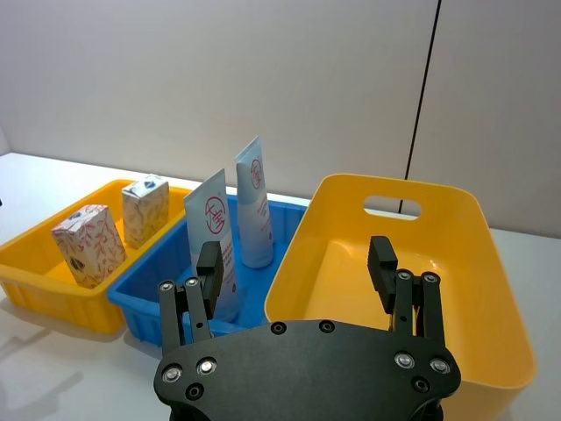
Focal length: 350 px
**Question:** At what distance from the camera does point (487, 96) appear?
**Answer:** Its depth is about 44.4 centimeters.

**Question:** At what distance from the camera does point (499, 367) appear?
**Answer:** Its depth is about 25.2 centimeters.

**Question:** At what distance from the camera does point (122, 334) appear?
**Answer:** Its depth is about 37.0 centimeters.

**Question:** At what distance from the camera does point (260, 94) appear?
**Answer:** Its depth is about 54.4 centimeters.

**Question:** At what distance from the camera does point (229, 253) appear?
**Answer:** Its depth is about 35.4 centimeters.

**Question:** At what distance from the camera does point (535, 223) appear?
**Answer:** Its depth is about 51.4 centimeters.

